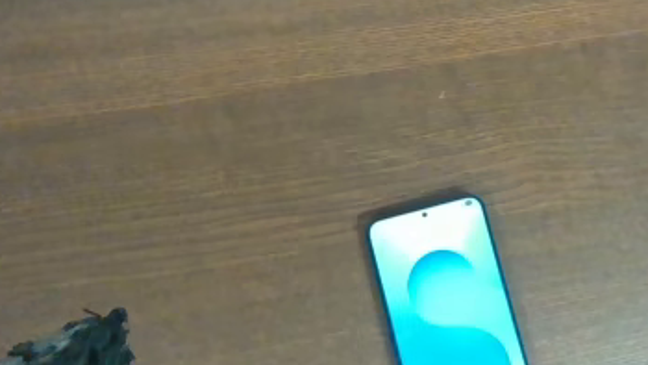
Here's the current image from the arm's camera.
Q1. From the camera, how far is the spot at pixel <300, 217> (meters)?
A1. The camera is 0.382 meters from the spot at pixel <300, 217>.

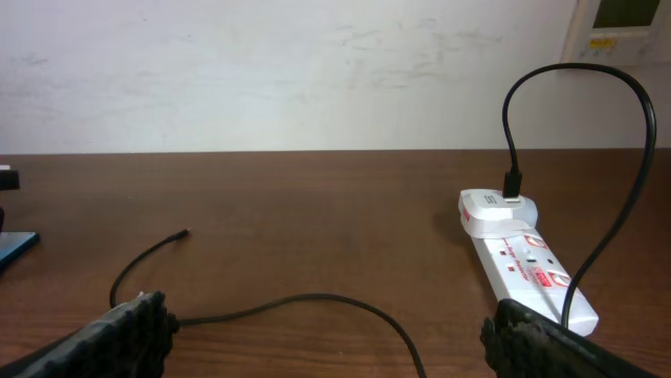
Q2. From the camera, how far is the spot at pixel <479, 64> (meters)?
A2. The camera is 0.546 meters from the spot at pixel <479, 64>.

